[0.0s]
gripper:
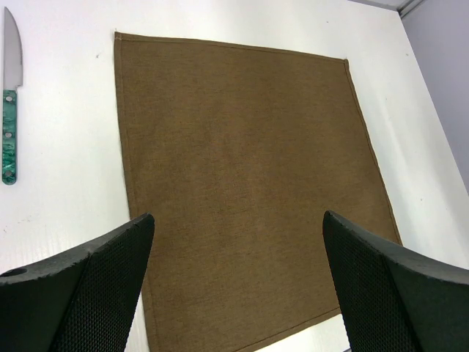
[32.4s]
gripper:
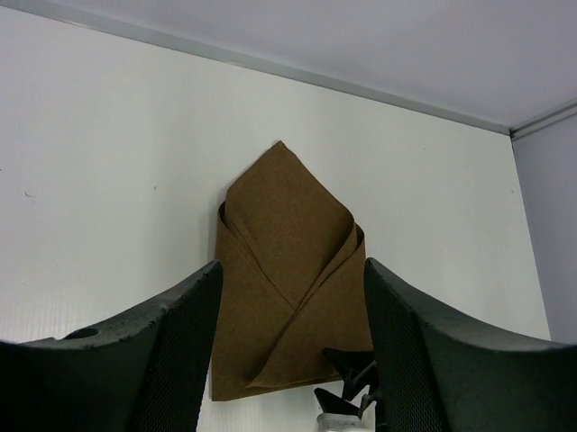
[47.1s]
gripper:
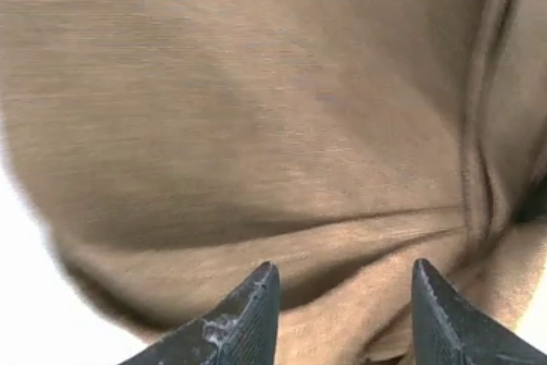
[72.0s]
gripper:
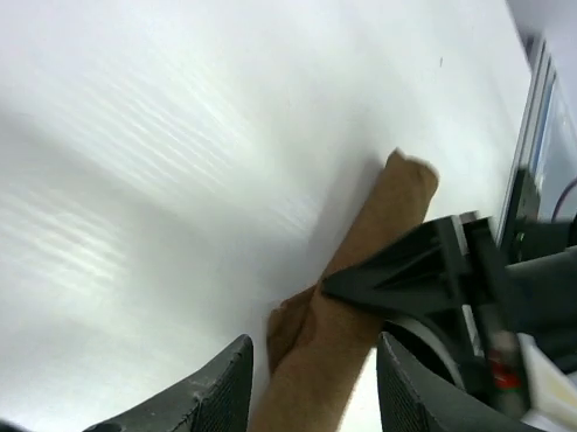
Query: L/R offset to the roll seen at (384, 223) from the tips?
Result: right by 49 mm
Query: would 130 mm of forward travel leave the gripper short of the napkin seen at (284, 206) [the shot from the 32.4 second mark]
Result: yes
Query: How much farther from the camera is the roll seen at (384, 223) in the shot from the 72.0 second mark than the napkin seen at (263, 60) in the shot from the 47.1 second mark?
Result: 89 mm
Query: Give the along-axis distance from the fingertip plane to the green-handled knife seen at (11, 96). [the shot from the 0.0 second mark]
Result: about 215 mm
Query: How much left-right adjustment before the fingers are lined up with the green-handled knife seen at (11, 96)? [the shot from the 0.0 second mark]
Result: left by 274 mm
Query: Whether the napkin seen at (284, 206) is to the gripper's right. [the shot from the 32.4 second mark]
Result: no
